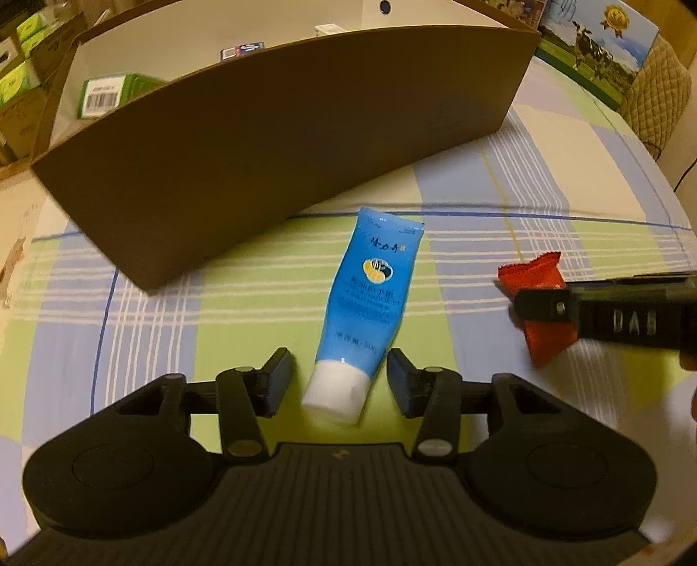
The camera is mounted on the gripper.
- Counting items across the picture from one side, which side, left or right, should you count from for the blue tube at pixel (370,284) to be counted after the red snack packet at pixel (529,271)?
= right
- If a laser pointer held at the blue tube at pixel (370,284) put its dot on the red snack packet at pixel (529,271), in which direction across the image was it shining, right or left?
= right
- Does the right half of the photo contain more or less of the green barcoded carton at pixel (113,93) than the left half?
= less
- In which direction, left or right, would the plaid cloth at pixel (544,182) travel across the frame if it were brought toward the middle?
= left
